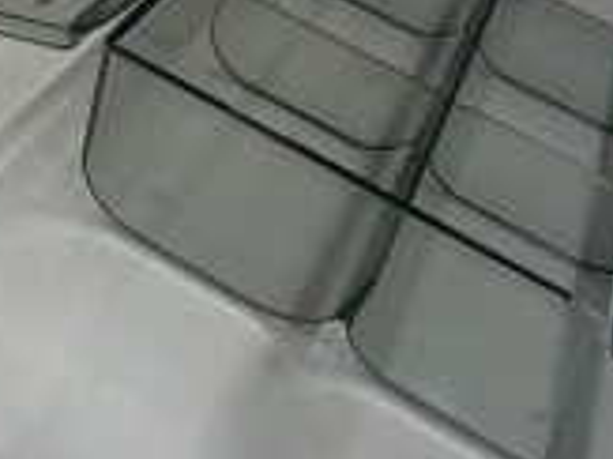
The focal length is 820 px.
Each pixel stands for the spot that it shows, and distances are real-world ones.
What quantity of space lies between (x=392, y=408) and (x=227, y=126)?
0.068 m

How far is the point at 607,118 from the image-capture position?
10.11 inches

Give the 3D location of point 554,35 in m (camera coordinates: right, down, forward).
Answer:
(0.078, -0.063, 0.280)

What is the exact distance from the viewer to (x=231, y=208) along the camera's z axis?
15.3cm

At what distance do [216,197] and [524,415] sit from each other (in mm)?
69

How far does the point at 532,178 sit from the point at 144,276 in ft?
0.367

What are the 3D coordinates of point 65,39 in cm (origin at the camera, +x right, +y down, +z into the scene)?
(-4.3, -3.4, 14.1)

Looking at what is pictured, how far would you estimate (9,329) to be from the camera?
0.483ft

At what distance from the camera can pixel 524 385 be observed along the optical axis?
156mm

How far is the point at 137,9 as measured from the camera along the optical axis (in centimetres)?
14.6

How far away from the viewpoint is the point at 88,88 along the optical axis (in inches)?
7.55

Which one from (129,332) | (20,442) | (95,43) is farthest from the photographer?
(95,43)

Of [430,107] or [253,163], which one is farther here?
[430,107]

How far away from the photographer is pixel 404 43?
0.248 meters

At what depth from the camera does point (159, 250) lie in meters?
0.171

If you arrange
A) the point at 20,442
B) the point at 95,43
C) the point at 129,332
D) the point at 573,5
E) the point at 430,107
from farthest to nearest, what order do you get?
the point at 573,5 > the point at 430,107 > the point at 95,43 > the point at 129,332 > the point at 20,442

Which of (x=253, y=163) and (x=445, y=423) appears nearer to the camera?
(x=253, y=163)

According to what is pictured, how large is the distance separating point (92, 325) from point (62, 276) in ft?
0.040

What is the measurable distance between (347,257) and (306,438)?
36 mm

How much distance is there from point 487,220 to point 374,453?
7.4 centimetres

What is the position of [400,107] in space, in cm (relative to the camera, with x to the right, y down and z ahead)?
(2.4, -3.3, 22.8)

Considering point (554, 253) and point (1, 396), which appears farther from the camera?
point (554, 253)

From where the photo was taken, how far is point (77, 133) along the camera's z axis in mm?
182
